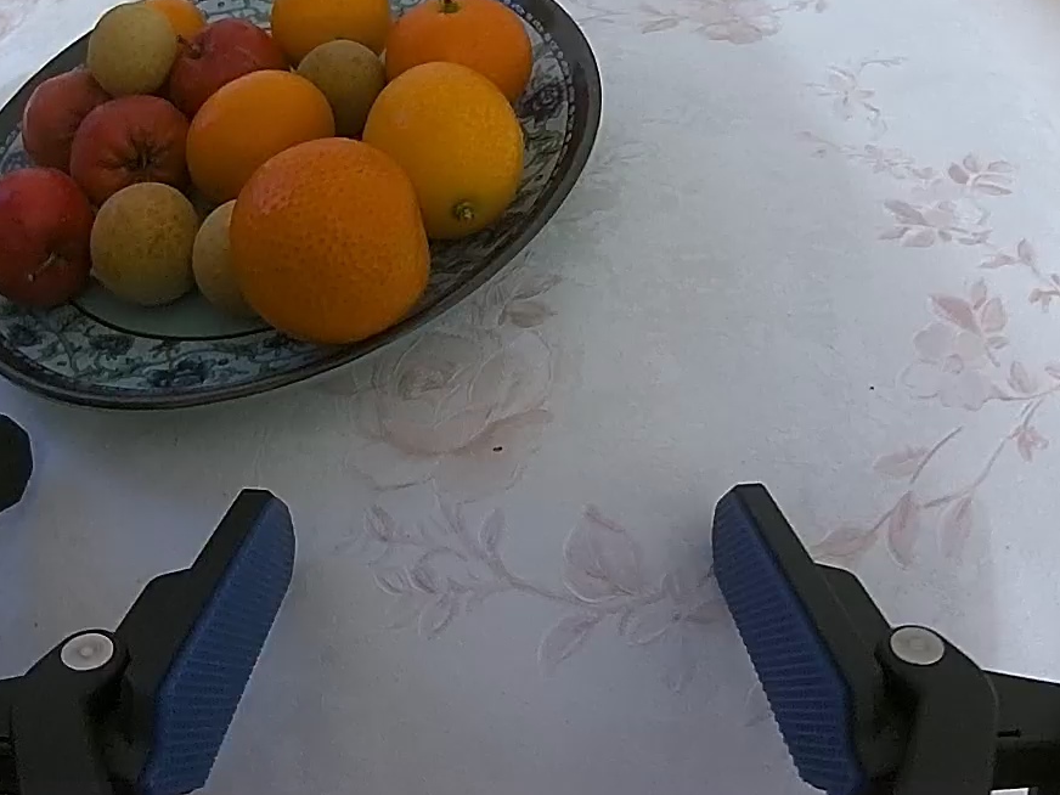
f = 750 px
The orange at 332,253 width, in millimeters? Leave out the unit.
33
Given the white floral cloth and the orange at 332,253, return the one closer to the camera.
orange
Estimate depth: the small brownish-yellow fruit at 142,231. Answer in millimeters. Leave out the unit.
140
